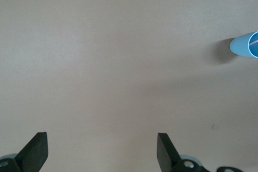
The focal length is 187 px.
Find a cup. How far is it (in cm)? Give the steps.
Pixel: (248, 45)
Edge pixels: (247, 33), (247, 56)
Size in the image = 56 - 33 = 23 px
Real size ≈ 6.6 cm
Depth = focal length · real size / size in the image = 187 · 6.6 / 23 = 53.7 cm
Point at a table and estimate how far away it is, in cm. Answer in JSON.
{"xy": [103, 149], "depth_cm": 65.4}
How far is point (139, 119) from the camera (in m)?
0.643
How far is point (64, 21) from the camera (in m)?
0.606
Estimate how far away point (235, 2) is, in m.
0.600
